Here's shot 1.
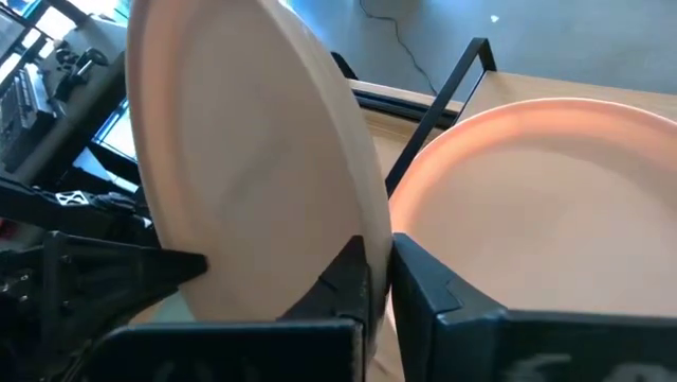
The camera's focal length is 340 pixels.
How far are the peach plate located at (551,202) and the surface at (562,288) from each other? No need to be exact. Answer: 0.05 metres
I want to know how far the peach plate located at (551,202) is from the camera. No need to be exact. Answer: 0.21 metres
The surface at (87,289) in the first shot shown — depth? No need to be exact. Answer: 0.18 metres
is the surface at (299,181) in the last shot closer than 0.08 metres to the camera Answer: No
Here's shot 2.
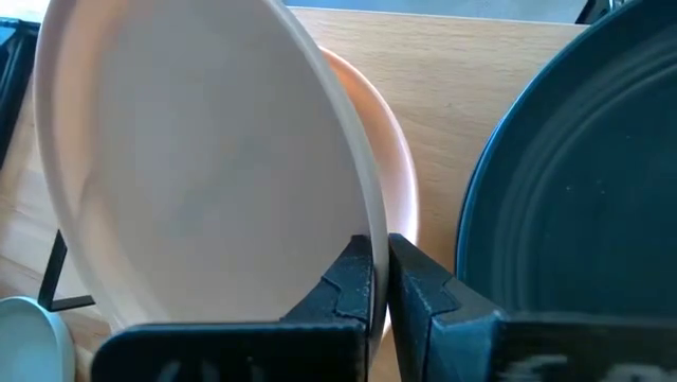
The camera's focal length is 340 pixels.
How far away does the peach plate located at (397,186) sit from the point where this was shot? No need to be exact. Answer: 0.16 metres
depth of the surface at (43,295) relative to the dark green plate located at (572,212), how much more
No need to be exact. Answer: 0.07 metres
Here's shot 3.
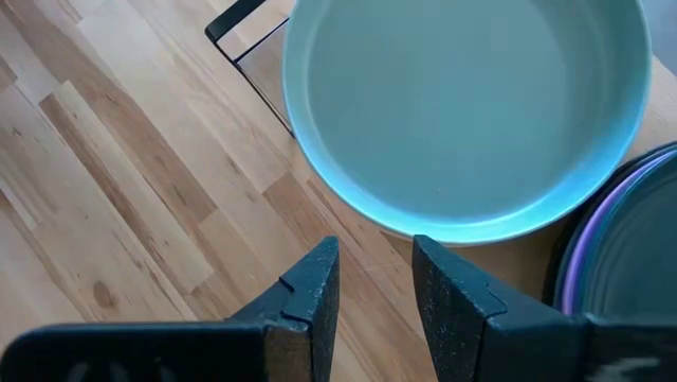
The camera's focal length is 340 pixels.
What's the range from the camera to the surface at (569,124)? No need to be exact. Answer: 0.17 metres
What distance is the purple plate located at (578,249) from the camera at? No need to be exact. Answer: 0.16 metres
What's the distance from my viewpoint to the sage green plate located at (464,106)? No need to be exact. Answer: 0.19 metres
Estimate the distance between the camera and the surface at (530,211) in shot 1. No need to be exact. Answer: 0.21 metres
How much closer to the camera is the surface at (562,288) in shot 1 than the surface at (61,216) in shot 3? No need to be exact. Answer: 0.19 metres
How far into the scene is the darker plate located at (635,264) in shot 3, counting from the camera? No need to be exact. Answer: 0.16 metres
